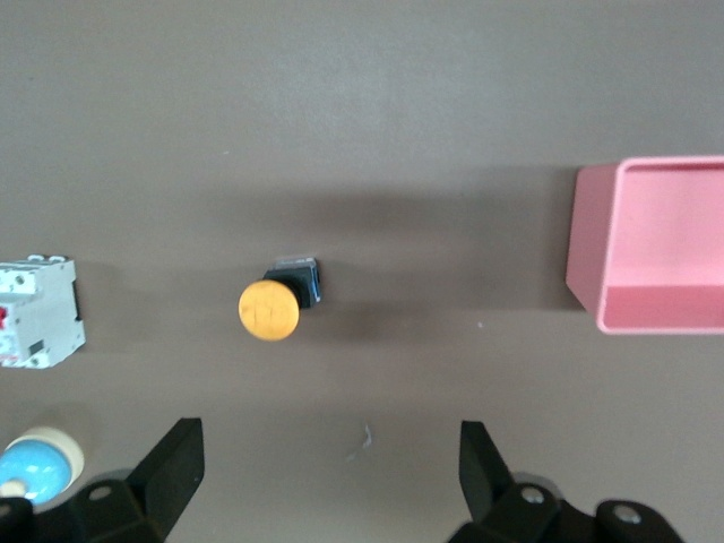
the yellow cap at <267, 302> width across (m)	0.039
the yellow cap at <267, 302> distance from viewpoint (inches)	10.7
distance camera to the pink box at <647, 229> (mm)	329
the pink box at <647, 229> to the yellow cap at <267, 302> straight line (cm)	28.5
